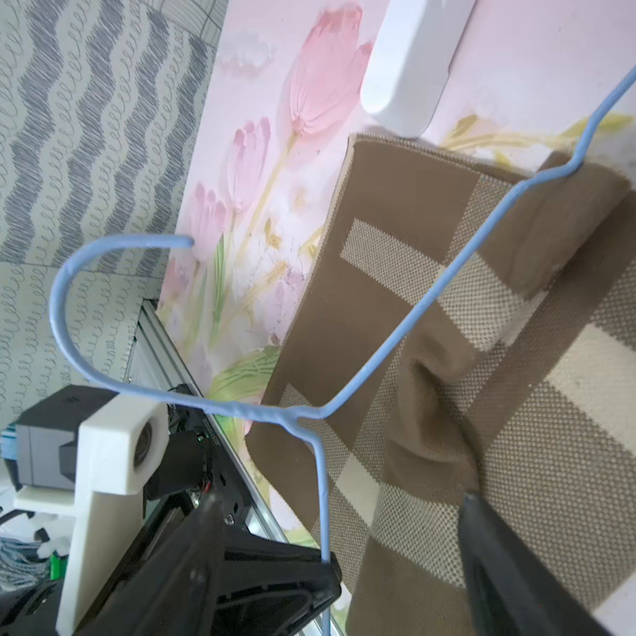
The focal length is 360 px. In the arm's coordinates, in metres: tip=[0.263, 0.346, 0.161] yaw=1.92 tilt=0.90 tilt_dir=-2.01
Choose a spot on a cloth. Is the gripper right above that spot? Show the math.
Cloth: at (634, 329)
Spot straight below the gripper: (499, 440)
Gap right in the image ≈ 0.059 m
Gap up in the image ≈ 0.051 m
Image right, in the arm's axes = (cos(yaw), sin(yaw)) = (cos(1.92), sin(1.92)) = (-0.342, 0.940)
Image up, in the arm's axes = (-sin(yaw), cos(yaw)) = (-0.940, -0.342)
Move = gap right × image right + gap up × image up = 0.059 × (-0.342, 0.940) + 0.051 × (-0.940, -0.342) = (-0.068, 0.038) m
Target = tip + move = (0.263, 0.346) + (-0.068, 0.038) = (0.195, 0.384) m
Length of the move = √((-0.068)² + 0.038²) = 0.078 m
Lined up (within 0.02 m)? 0.078 ≥ 0.02, so no
